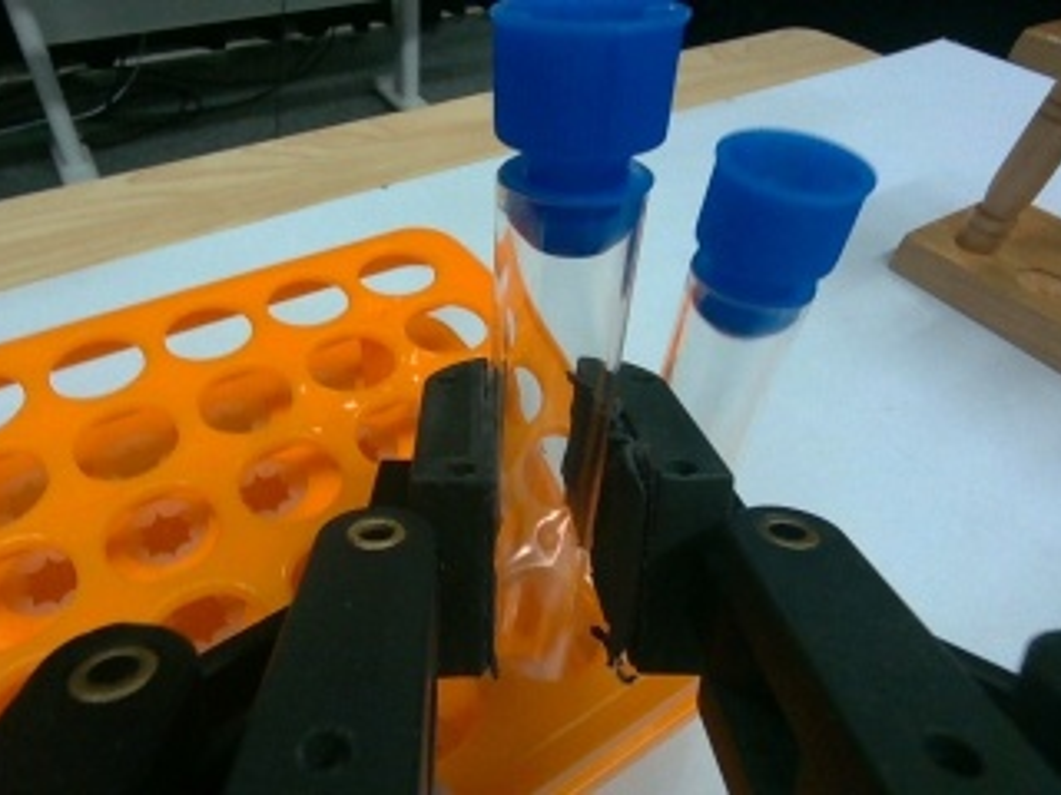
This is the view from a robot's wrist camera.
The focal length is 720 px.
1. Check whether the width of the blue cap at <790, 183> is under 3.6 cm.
Yes.
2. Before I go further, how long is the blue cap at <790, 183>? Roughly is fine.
2 cm.
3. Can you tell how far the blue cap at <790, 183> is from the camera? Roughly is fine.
7 cm.
